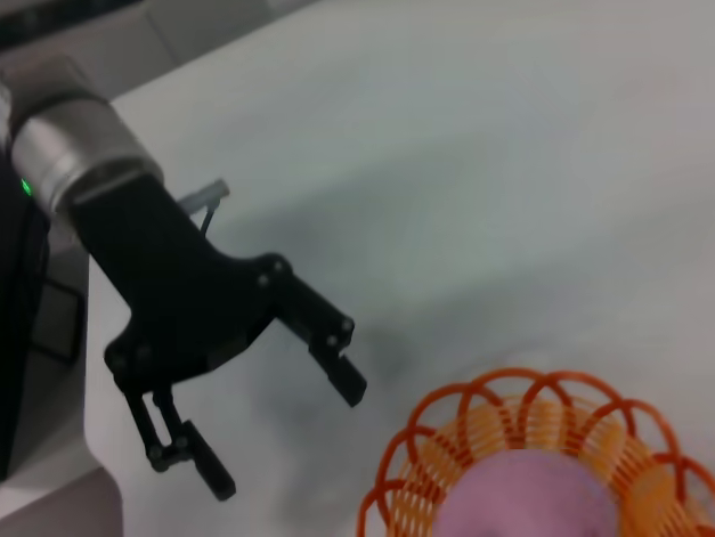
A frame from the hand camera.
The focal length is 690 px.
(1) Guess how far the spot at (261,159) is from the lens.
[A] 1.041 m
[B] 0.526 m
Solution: [B] 0.526 m
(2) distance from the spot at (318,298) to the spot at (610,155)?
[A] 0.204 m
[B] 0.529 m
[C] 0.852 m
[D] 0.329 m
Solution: [A] 0.204 m
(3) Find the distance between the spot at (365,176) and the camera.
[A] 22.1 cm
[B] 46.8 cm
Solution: [B] 46.8 cm
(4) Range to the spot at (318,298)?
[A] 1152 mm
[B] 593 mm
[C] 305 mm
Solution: [C] 305 mm
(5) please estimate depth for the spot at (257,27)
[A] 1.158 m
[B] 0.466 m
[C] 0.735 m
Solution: [C] 0.735 m
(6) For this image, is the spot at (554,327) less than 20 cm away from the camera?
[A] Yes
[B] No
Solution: [B] No
